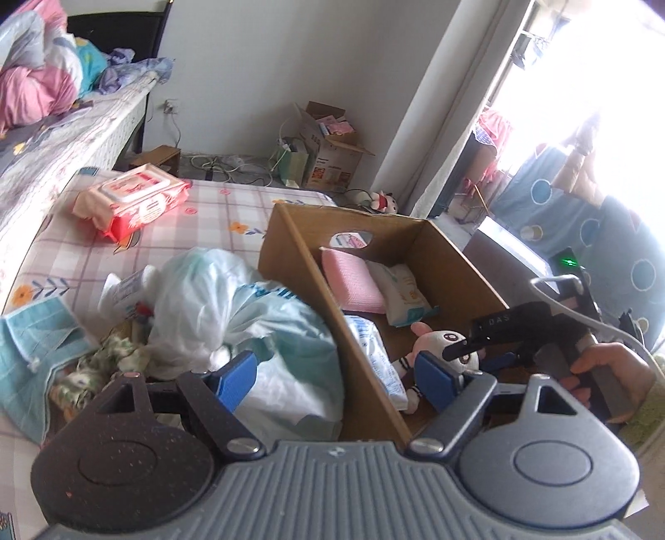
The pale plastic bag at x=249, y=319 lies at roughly 232 mm from the camera.
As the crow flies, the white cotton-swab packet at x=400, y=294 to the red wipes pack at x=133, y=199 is 441 mm.
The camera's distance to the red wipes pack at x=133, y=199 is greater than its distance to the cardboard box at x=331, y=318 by 109 mm.
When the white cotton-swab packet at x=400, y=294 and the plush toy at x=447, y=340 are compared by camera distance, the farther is the white cotton-swab packet.
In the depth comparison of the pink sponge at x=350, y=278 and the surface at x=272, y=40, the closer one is the pink sponge at x=350, y=278.
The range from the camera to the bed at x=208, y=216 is 494 mm.
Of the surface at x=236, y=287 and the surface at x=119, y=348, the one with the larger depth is the surface at x=236, y=287.
